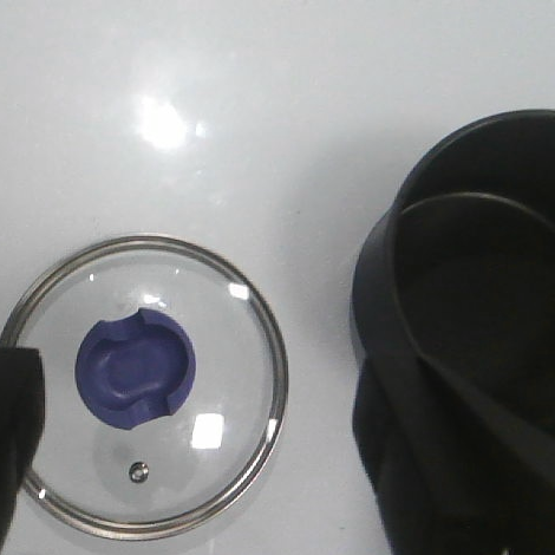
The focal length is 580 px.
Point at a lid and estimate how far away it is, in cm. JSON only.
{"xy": [157, 339], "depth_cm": 29.8}
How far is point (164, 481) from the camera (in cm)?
32.8
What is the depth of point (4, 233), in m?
0.365
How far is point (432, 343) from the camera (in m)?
0.347
